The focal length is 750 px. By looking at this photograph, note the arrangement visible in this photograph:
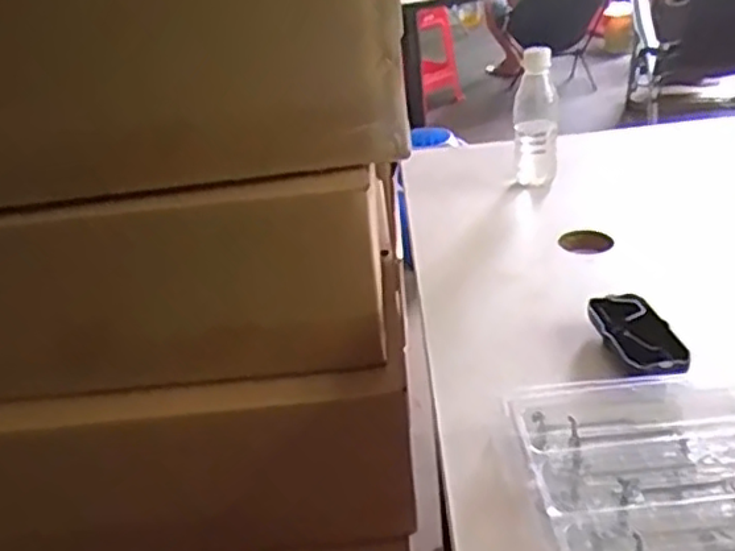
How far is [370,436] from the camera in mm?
806

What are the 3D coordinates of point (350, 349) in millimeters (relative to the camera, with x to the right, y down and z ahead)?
(-18, 79, 790)

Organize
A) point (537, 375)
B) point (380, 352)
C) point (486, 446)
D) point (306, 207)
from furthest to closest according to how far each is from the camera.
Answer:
point (380, 352) → point (306, 207) → point (537, 375) → point (486, 446)

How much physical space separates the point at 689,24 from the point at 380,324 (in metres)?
1.911

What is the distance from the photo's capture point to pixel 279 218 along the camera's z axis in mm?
719

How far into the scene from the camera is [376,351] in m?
0.783

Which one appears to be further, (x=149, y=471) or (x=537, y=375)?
(x=149, y=471)

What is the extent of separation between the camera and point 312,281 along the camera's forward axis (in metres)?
0.766

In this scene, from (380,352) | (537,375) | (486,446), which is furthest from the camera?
(380,352)

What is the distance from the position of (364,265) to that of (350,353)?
110 mm

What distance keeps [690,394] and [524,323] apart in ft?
0.573

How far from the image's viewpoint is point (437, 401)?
1.966 feet

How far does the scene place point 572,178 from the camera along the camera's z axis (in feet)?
3.124

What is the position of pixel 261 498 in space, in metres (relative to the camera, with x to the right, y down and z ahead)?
(-0.128, 0.270, 0.898)

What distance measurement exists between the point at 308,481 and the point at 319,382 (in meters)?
0.138

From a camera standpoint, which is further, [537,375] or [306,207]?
[306,207]

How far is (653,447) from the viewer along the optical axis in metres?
0.480

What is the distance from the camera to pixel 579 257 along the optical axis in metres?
0.804

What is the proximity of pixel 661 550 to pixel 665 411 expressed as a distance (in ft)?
0.438

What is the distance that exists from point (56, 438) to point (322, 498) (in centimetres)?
31.7

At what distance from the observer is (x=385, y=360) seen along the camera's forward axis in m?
0.784

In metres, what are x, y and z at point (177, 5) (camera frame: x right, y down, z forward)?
(-0.124, -0.177, 0.484)

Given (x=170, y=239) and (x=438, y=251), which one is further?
(x=438, y=251)
